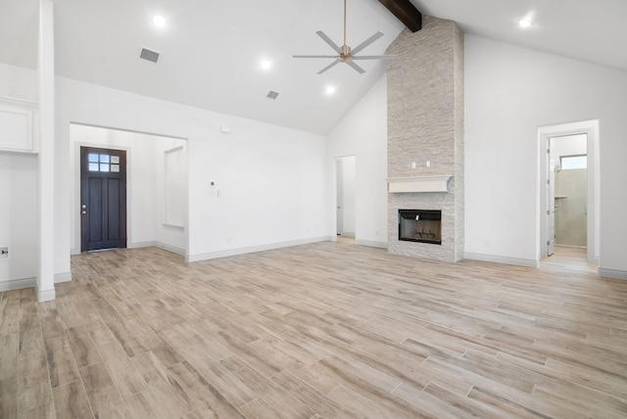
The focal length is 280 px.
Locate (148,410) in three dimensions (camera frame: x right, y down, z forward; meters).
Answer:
(-0.96, 1.17, 1.65)

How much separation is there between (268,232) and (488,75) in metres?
5.75

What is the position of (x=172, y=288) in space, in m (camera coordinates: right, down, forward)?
(-1.99, 1.12, 4.00)

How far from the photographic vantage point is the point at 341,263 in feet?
17.9

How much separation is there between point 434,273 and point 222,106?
5264 millimetres

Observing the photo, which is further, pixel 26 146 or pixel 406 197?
pixel 406 197

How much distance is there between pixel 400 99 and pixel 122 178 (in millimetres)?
7033

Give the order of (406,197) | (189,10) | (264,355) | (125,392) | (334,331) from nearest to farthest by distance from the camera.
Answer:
(125,392)
(264,355)
(334,331)
(189,10)
(406,197)

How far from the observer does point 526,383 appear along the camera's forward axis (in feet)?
6.16

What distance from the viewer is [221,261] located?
570cm

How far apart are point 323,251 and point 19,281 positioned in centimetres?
526

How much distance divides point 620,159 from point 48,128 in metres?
7.89

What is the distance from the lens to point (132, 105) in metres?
4.97

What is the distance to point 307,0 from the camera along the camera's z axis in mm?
4656

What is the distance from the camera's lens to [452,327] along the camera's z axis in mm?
2709

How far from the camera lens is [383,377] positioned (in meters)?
1.95

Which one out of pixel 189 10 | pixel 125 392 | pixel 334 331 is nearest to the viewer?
pixel 125 392

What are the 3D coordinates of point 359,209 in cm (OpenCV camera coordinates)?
(125, 1, 774)

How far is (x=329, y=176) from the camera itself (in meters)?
8.59

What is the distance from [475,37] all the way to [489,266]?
444 centimetres

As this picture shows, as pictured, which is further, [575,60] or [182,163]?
[182,163]

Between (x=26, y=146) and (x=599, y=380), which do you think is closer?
(x=599, y=380)

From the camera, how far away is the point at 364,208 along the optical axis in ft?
24.9
